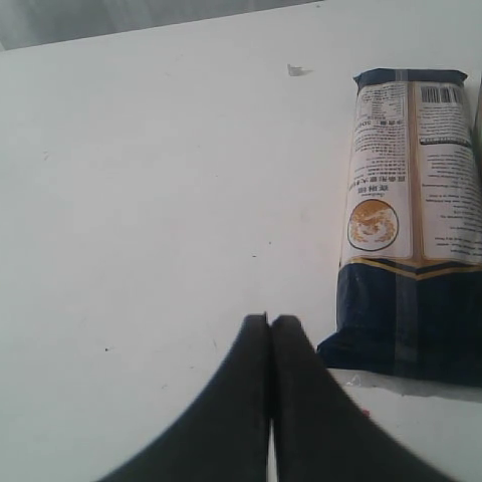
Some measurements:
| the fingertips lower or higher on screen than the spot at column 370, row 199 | lower |
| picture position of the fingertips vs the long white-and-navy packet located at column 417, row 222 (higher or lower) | lower |
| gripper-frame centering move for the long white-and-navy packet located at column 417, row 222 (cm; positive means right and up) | (8.5, -2.9) |
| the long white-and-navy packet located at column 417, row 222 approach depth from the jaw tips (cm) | 16.2 |
